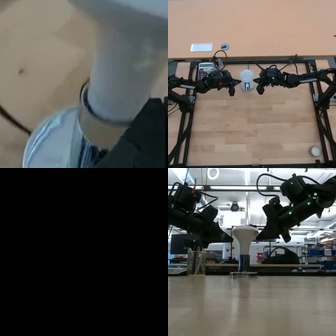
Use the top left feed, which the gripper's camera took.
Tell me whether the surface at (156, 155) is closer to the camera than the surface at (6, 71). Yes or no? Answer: Yes
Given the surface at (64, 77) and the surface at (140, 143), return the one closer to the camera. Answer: The surface at (140, 143)
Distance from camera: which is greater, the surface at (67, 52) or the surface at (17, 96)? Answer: The surface at (67, 52)
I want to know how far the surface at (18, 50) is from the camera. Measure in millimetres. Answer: 316 millimetres
